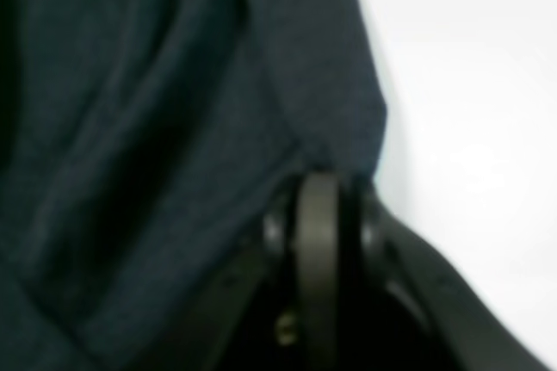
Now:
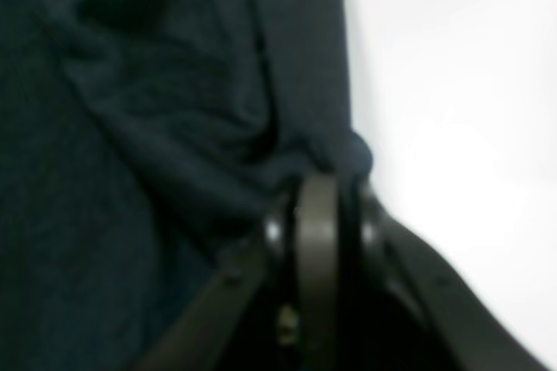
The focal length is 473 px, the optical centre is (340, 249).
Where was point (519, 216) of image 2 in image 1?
[551, 318]
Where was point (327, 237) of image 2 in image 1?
moved
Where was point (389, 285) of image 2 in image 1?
on the gripper
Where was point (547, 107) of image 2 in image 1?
out of view
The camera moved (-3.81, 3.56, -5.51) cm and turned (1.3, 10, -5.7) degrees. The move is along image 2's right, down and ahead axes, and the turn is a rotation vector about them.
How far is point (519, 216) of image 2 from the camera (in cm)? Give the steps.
Same point in image 1: (551, 318)
Lens distortion: small
With the camera's turn undone = (551, 318) rotated by (-1.3, -10, 5.7) degrees = (451, 340)
Shift in y = 340 - 216 = 124 px
Pixels from centre = 340 - 249 = 91 px
Depth = (focal length · move down - pixels from centre · move ahead) / shift = (473 · 3.56 - 91 · (-5.51)) / 124 = (1683.88 - (-501.41)) / 124 = 2185.29 / 124 = 17.6 cm
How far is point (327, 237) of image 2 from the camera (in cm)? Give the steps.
Same point in image 1: it moved, so can't triangulate
Estimated depth ≈ 9.6 cm
